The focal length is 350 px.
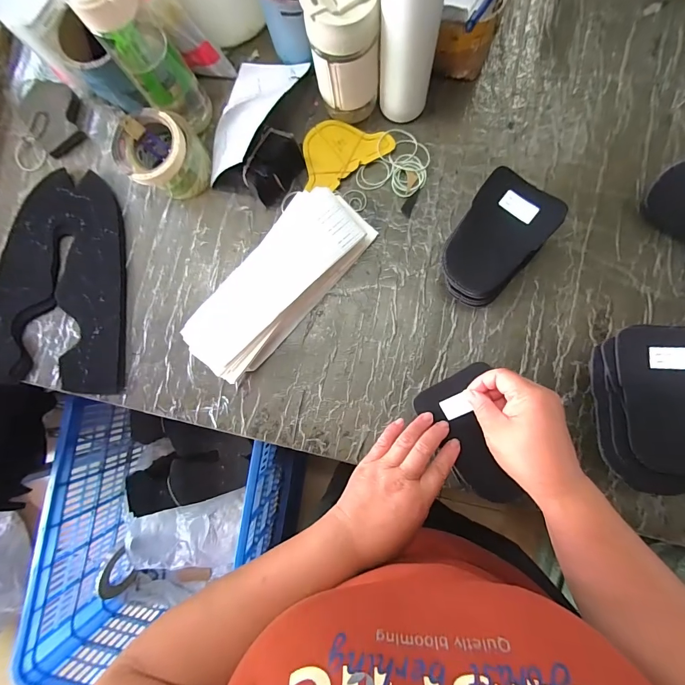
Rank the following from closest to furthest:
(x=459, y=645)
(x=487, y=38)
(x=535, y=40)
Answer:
(x=459, y=645) < (x=487, y=38) < (x=535, y=40)

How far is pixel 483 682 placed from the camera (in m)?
0.190

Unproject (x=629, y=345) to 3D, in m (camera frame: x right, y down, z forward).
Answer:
(0.289, 0.003, 0.357)

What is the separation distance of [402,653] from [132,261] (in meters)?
0.561

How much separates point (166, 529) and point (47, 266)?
71.0 cm

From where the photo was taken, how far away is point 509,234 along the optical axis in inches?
15.91

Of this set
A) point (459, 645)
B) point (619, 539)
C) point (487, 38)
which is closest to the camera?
point (459, 645)

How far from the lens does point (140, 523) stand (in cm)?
89.5

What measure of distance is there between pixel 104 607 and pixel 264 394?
826 millimetres

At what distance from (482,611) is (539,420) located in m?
0.152

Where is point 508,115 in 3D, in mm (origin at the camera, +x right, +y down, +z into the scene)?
(228, -312, 488)

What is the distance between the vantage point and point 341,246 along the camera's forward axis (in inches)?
18.18

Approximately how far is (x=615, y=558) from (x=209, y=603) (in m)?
0.328

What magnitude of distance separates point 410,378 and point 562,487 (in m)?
0.216

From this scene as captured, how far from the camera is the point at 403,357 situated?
1.566 ft

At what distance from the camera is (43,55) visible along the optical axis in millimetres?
478

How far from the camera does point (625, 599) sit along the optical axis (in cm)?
25.8

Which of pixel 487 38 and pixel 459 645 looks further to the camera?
pixel 487 38

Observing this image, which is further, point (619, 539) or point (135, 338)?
point (135, 338)

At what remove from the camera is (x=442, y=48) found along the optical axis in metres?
0.435

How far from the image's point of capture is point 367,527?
0.333 meters

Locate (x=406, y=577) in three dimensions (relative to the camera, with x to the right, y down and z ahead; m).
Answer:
(0.047, 0.173, 0.261)

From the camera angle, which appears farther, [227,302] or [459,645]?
[227,302]
